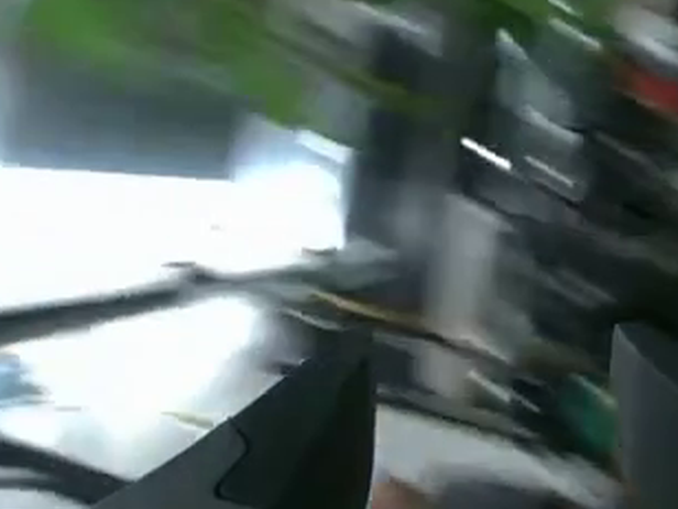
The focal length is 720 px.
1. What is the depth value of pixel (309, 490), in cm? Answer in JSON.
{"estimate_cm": 6.9}
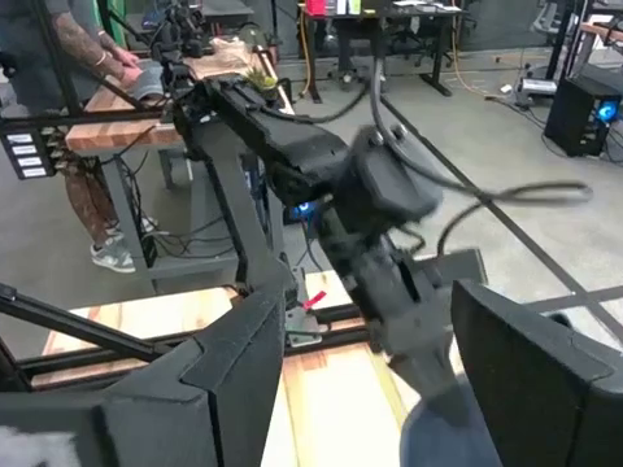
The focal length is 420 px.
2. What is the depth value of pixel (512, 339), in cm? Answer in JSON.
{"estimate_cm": 7.9}
